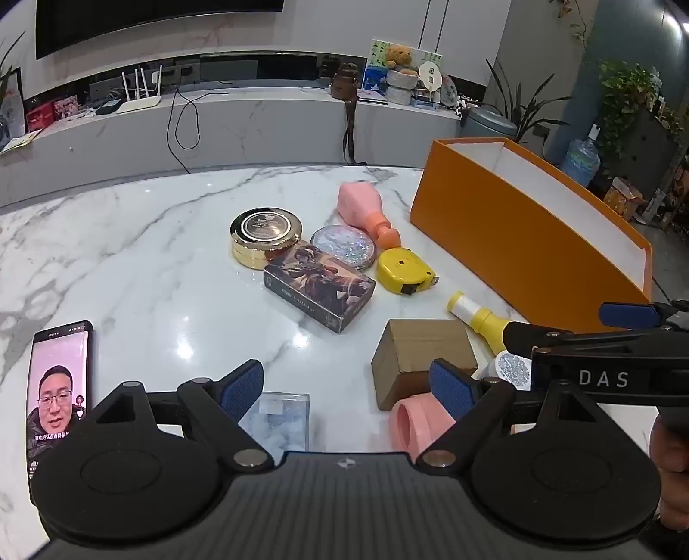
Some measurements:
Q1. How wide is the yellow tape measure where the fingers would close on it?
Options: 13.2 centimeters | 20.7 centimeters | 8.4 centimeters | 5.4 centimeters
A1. 5.4 centimeters

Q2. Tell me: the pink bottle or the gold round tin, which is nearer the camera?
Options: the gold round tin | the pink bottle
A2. the gold round tin

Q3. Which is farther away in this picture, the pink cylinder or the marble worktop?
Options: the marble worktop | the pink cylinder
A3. the marble worktop

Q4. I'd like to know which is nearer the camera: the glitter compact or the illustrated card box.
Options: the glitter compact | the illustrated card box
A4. the illustrated card box

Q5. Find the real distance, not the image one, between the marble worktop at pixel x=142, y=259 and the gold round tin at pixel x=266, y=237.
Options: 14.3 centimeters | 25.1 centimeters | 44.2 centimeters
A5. 14.3 centimeters

